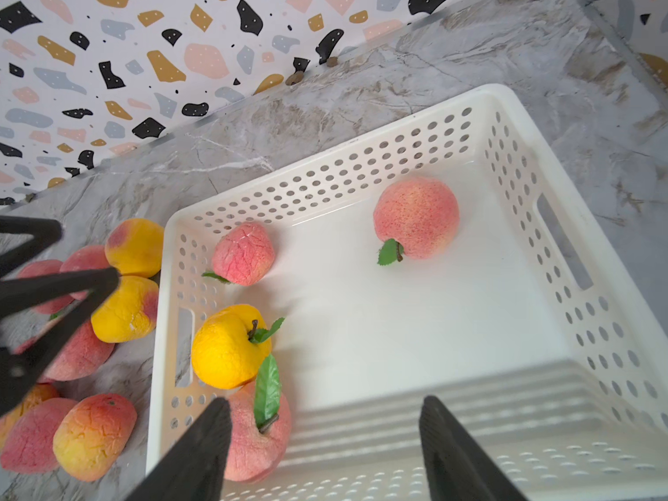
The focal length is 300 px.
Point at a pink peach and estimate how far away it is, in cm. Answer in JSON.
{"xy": [417, 213], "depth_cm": 23.7}
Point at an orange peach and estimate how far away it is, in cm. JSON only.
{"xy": [95, 429], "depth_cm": 28.3}
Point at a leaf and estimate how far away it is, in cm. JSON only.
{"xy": [268, 385], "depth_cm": 24.0}
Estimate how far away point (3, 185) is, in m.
0.600
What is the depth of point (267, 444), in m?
0.230
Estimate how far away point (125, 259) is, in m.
0.356
